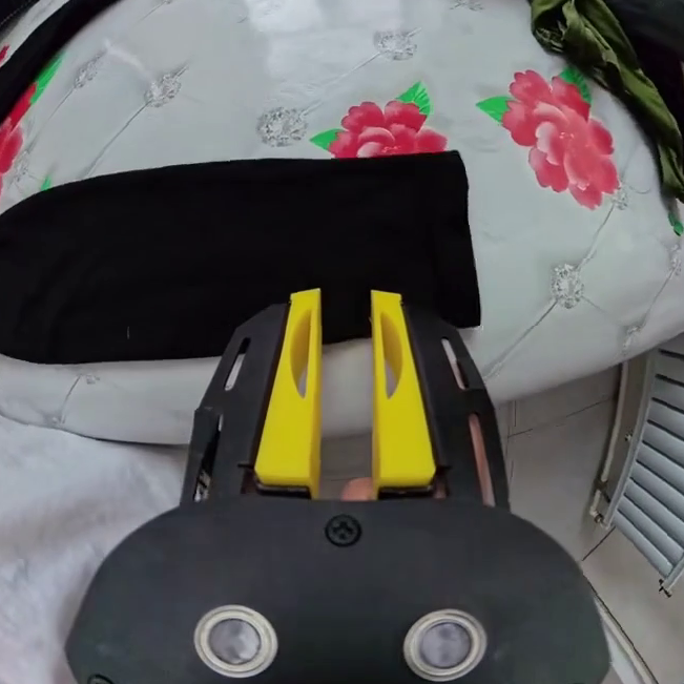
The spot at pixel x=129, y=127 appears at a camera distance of 17.6 centimetres.
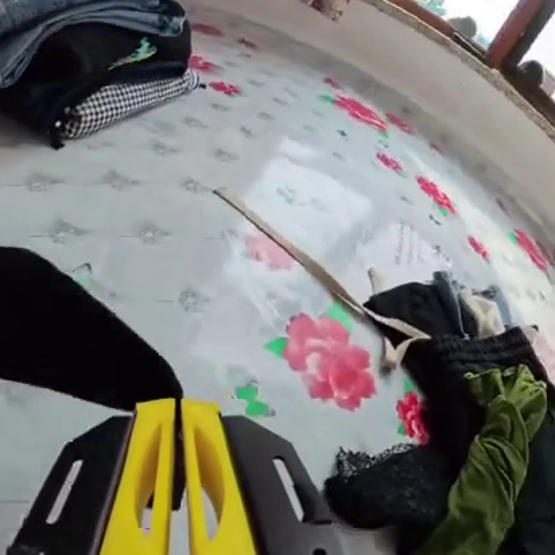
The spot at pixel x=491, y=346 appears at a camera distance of 64.2 centimetres.
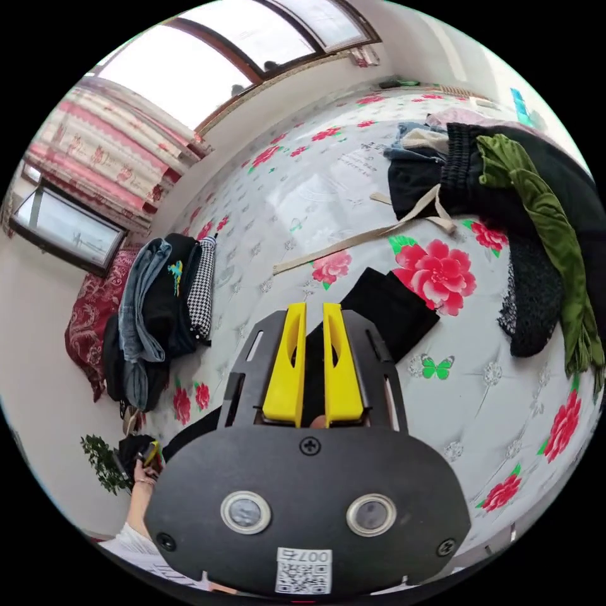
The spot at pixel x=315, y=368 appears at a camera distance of 30.2 centimetres.
